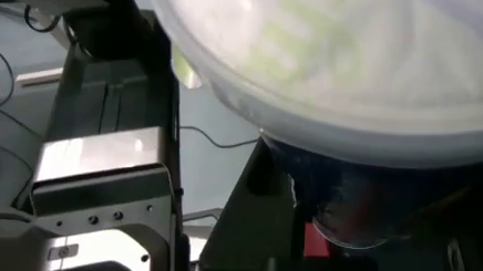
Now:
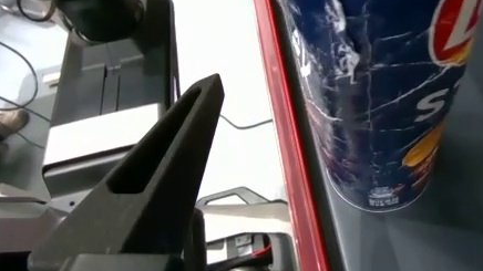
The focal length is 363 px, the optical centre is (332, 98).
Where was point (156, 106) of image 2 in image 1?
[157, 130]
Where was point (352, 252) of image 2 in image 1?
out of view
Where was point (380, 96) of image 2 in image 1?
moved
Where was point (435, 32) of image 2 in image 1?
moved
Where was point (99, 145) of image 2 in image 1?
[95, 165]
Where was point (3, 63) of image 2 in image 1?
out of view
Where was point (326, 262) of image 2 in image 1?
out of view
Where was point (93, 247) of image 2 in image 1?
on the gripper
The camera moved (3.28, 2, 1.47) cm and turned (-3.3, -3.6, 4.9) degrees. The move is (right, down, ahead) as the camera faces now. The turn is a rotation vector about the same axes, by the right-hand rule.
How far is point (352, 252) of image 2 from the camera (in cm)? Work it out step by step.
Same point in image 1: out of view, so can't triangulate
Depth by eye: about 21.2 cm
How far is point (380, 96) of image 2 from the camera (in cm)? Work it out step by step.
Same point in image 1: it moved, so can't triangulate
Depth by eye: about 10.4 cm
